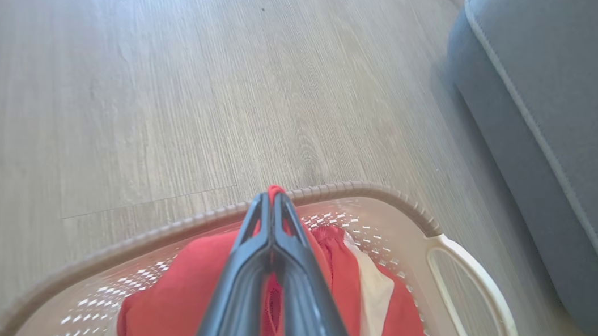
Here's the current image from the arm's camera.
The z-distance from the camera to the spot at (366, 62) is 0.49 m.
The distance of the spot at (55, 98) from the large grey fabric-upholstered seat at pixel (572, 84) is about 0.60 m.
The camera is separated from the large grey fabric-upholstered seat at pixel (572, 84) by 0.32 m.
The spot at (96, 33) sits 0.35 m from the camera.
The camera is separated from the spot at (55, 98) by 0.30 m.
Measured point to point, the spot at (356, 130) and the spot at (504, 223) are 0.28 m apart.
